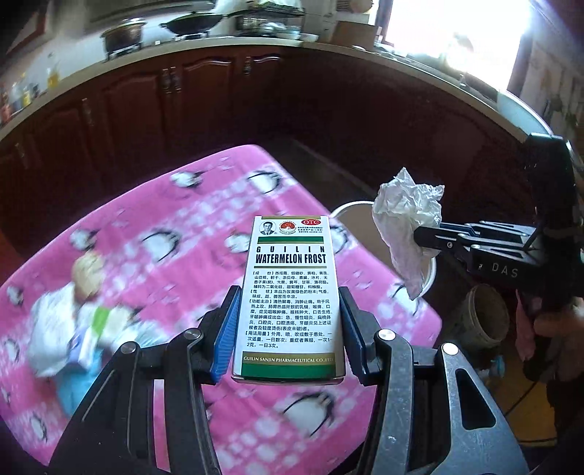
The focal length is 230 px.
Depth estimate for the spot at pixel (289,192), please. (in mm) About 367 millimeters.
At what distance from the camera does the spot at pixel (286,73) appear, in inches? The depth is 44.7 inches.
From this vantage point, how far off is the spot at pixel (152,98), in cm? The depth is 75.4 centimeters.
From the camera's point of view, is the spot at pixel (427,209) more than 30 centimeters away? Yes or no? no
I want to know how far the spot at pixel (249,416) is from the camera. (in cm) About 17.1 centimeters from the camera.
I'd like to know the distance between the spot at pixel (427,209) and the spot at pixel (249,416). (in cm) Around 26.0 centimeters, point to point.
